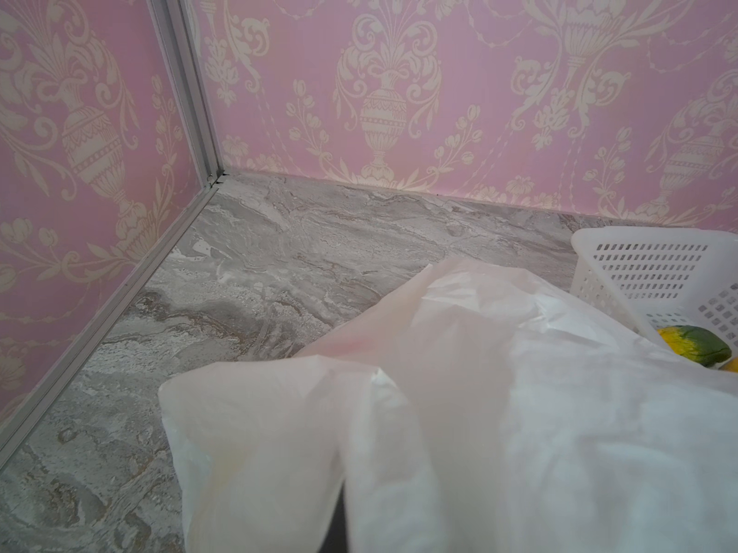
1. Of the two, pixel (x=26, y=279) and pixel (x=86, y=219), which one is farther back? Tell me briefly.
pixel (x=86, y=219)
2. Of the two, pixel (x=109, y=494) and pixel (x=451, y=208), which one is farther back? Tell me briefly.
pixel (x=451, y=208)
3. Of the two, pixel (x=264, y=318) and pixel (x=183, y=72), which one is farther back? Tell me briefly.
pixel (x=183, y=72)
4. Camera-to-pixel (x=297, y=228) range? Round it. Tell me briefly.
49 cm or so.
5. Estimate the distance that separates pixel (x=86, y=219) and pixel (x=109, y=494). Round it. Tell me briefly.
Just about 29 cm.
